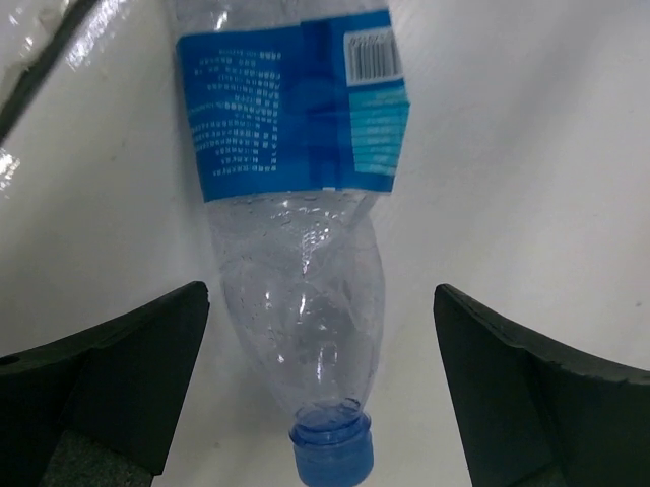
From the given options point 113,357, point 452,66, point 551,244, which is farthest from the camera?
point 551,244

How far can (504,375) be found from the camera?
86 millimetres

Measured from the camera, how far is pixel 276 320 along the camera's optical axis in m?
0.18

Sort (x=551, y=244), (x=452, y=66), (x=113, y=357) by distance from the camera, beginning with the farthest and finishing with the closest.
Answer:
(x=551, y=244), (x=452, y=66), (x=113, y=357)

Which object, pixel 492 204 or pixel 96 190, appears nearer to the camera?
pixel 96 190

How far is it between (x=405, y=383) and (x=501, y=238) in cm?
9.3

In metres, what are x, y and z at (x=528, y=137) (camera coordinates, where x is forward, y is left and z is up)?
(0.211, -0.103, 0.055)

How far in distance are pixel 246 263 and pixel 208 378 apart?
0.06 m

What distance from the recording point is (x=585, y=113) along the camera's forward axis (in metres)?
0.22

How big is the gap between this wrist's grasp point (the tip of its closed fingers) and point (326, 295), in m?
0.04

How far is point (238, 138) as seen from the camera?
0.442 ft

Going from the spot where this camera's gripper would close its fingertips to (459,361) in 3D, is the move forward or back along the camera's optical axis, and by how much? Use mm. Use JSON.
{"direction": "back", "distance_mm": 32}

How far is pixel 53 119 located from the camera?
0.15m

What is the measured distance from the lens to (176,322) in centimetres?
11.9

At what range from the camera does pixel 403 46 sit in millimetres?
184

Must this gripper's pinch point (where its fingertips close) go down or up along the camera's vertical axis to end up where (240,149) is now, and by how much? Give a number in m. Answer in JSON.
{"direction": "up", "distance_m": 0.050}

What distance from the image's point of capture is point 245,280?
0.18 m

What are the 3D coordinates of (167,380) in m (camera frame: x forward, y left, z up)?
(0.113, 0.048, -0.040)

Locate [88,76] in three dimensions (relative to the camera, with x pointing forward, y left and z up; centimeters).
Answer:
(15.0, 9.4, 6.3)

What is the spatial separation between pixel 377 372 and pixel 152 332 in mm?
130

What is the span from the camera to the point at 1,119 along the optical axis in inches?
5.70

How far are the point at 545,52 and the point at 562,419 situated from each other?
0.20 m

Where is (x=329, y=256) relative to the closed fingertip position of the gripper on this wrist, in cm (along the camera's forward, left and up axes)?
(3.5, -0.4, 1.2)

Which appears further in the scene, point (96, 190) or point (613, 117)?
point (613, 117)

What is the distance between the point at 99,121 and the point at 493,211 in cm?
18.7

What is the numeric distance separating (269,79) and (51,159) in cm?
9.0

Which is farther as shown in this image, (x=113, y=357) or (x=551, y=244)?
(x=551, y=244)
